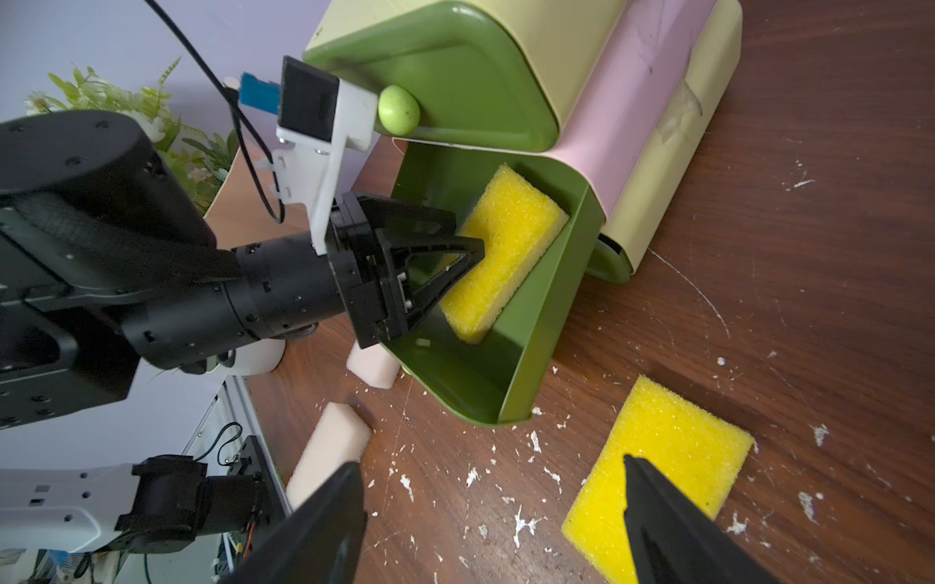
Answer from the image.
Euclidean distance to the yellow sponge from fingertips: 7.0 inches
